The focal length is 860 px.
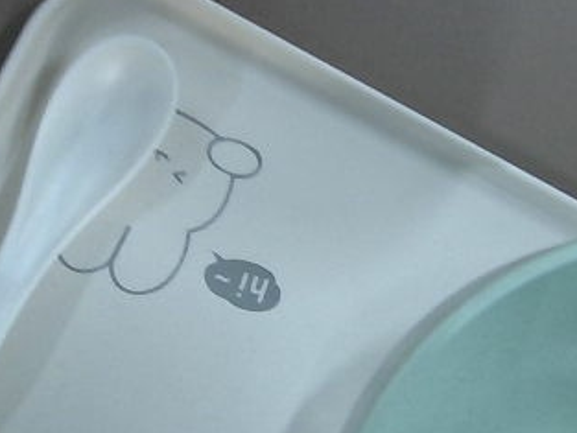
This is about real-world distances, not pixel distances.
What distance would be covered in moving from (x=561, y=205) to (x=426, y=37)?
8.0cm

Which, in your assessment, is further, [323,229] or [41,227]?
[323,229]

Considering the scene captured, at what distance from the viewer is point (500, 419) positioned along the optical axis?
200 millimetres

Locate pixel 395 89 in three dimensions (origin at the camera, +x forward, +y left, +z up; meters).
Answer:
(0.300, -0.038, 0.045)

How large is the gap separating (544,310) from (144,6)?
0.508 ft

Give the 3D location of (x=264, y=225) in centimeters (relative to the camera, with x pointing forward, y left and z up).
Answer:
(29.6, 0.8, -0.3)

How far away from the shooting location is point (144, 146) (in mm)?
265

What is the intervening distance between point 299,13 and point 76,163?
0.090m

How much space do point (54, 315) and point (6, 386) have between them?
0.091 ft

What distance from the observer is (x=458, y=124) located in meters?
0.308

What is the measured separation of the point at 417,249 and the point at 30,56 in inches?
5.88

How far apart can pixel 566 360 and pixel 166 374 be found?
0.475ft

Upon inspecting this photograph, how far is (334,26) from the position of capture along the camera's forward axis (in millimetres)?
291

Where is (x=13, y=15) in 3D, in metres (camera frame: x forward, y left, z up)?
(0.265, 0.087, 0.063)

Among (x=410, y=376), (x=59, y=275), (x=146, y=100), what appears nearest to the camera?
(x=410, y=376)

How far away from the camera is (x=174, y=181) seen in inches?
11.22

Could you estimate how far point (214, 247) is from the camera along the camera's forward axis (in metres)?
0.293

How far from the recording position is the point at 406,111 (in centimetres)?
29.6

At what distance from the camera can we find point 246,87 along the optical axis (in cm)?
28.5

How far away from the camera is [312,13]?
0.288 metres

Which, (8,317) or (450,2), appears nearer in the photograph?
(8,317)

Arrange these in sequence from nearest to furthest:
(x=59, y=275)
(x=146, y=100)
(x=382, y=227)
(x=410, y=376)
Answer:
(x=410, y=376) < (x=146, y=100) < (x=59, y=275) < (x=382, y=227)
